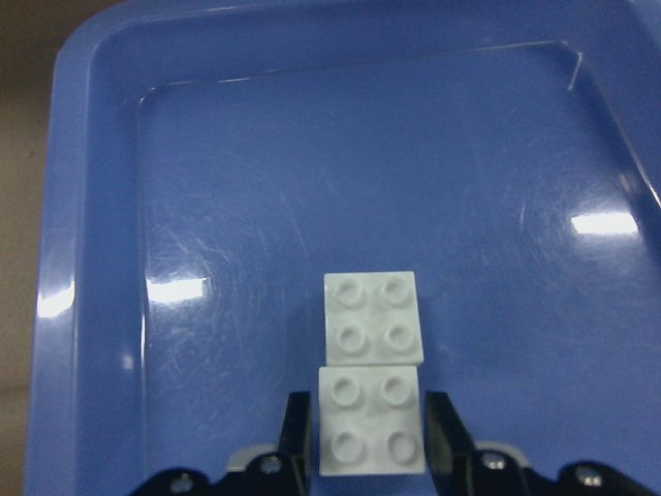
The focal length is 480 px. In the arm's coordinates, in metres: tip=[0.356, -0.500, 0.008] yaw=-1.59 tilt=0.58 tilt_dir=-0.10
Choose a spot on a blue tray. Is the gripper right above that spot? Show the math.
Blue tray: pixel (93, 258)
Where the gripper would land: (367, 421)
Offset right in the picture ≈ -0.095 m
Offset up in the picture ≈ 0.054 m
Picture right, in the arm's axes = (cos(yaw), sin(yaw)) = (cos(-1.59), sin(-1.59)) = (-0.019, -1.000)
Picture up, in the arm's axes = (-sin(yaw), cos(yaw)) = (1.000, -0.019)
Move = offset right × picture right + offset up × picture up = -0.095 × (-0.019, -1.000) + 0.054 × (1.000, -0.019) = (0.056, 0.094) m
New position = tip + move = (0.356, -0.500) + (0.056, 0.094) = (0.412, -0.406) m
Length of the move = √(0.056² + 0.094²) = 0.109 m
Lined up (within 0.02 m)? 0.109 ≥ 0.02, so no
